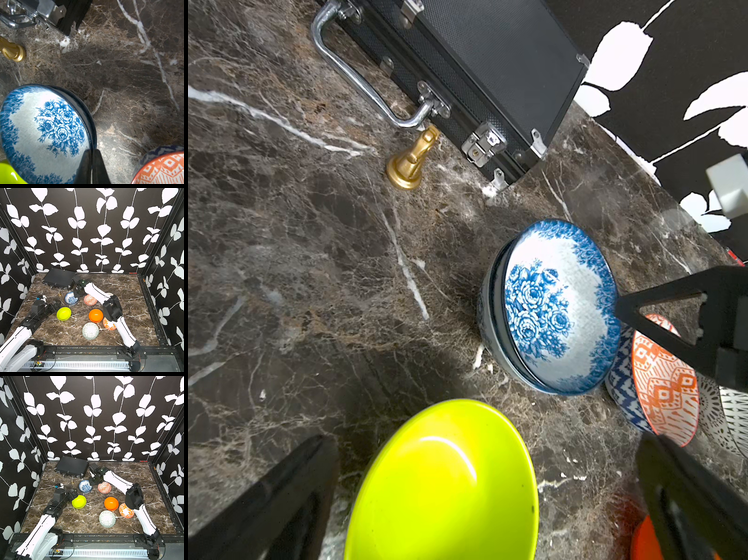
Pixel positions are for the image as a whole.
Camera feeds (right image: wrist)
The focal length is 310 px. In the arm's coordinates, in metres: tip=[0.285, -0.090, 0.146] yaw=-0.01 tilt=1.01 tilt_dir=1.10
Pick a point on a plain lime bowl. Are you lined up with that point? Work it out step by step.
Plain lime bowl: at (444, 488)
Going straight down, the gripper lands at: (392, 435)
Offset right in the picture ≈ 0.054 m
Offset up in the picture ≈ -0.033 m
Picture right, in the arm's axes = (cos(yaw), sin(yaw)) = (cos(-0.01), sin(-0.01)) = (1.000, -0.010)
Picture up, in the arm's axes = (-sin(yaw), cos(yaw)) = (0.010, 1.000)
Move = offset right × picture right + offset up × picture up = 0.054 × (1.000, -0.010) + (-0.033) × (0.010, 1.000) = (0.054, -0.034) m
New position = tip + move = (0.285, -0.090) + (0.054, -0.034) = (0.339, -0.124) m
Length of the move = √(0.054² + (-0.034)²) = 0.064 m
Lined up (within 0.02 m)? 0.064 ≥ 0.02, so no
